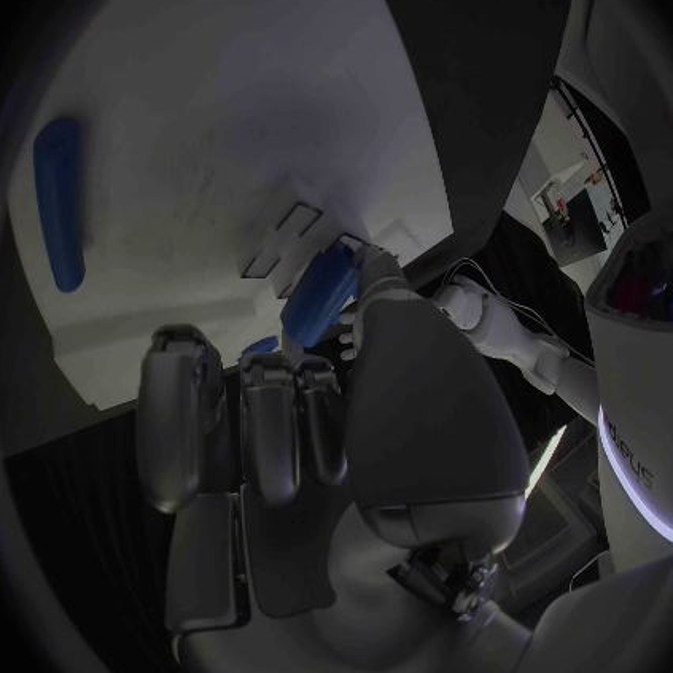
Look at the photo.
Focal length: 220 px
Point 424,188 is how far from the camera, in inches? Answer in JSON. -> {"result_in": 5.8}
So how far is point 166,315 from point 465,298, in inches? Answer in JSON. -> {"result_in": 17.3}
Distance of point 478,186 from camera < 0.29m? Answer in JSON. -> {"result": true}
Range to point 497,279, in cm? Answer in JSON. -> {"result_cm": 97.4}
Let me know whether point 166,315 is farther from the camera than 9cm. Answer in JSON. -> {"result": true}
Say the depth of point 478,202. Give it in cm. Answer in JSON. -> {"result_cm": 22.4}
